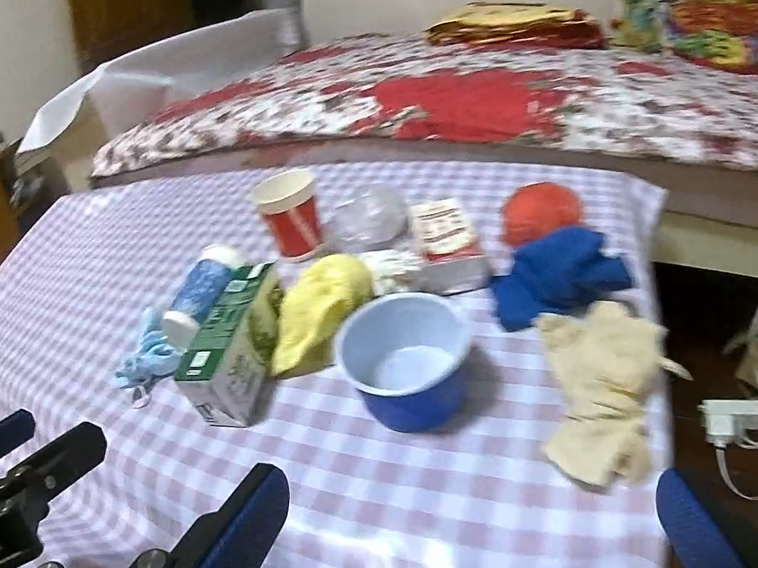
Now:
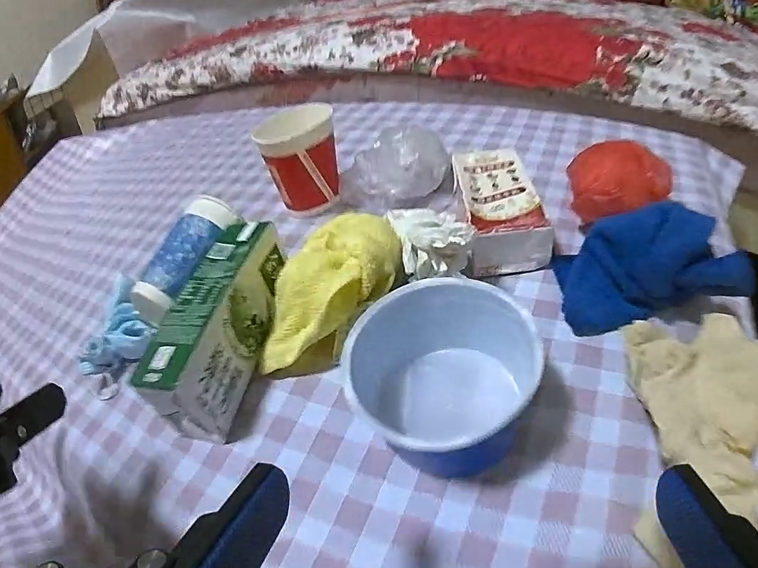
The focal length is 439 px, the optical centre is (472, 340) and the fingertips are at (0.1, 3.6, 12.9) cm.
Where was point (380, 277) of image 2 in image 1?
[358, 298]
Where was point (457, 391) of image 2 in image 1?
[416, 370]
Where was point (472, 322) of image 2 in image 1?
[424, 324]
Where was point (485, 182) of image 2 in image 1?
[435, 225]
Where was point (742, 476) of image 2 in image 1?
[623, 406]
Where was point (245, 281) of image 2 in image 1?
[258, 306]
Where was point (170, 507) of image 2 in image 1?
[203, 476]
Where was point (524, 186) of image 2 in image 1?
[464, 226]
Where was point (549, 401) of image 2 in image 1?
[485, 377]
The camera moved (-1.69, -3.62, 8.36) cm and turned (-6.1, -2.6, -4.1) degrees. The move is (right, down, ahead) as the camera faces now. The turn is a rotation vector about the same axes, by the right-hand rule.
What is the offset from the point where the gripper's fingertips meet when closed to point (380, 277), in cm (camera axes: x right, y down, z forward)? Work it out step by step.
Match in image 1: (358, 298)
Lens distortion: small
With the camera's turn undone = (358, 298) rotated by (6.1, 2.6, 4.1) degrees = (382, 243)
Parallax in y = 243 − 277 = -34 px
Pixels from centre = 243 − 340 = -97 px
Depth = (focal length × move down − pixels from centre × move ahead) ÷ parallax = (439 × (-3.62) − (-97) × 8.36) ÷ (-34) = (-1589.18 − (-810.92)) ÷ (-34) = -778.26 ÷ (-34) = 22.9 cm
Right of the camera ≈ -4.9 cm
Down from the camera ≈ -3.4 cm
From the fingertips = (right, down, depth) − fingertips = (-4.9, -3.4, 22.9) − (0.1, 3.6, 12.9) = (-5.0, -7.0, 10.0) cm
Between the fingers? no
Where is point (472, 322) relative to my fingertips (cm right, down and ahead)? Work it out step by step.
Match in image 1: (424, 324)
Lens distortion: small
With the camera's turn undone = (424, 324) rotated by (6.1, 2.6, 4.1) degrees = (447, 274)
Parallax in y = 274 − 322 = -48 px
Pixels from centre = 274 − 340 = -66 px
Depth = (focal length × move down − pixels from centre × move ahead) ÷ parallax = (439 × (-3.62) − (-66) × 8.36) ÷ (-48) = (-1589.18 − (-551.76)) ÷ (-48) = -1037.42 ÷ (-48) = 21.6 cm
Right of the camera = (x − centre x) × depth ÷ focal length = (472 − 472) × 21.6 ÷ 439 = 0.0 cm
Down from the camera = (y − centre y) × depth ÷ focal length = (322 − 340) × 21.6 ÷ 439 = -0.9 cm
From the fingertips = (right, down, depth) − fingertips = (0.0, -0.9, 21.6) − (0.1, 3.6, 12.9) = (-0.1, -4.5, 8.7) cm
Between the fingers? no
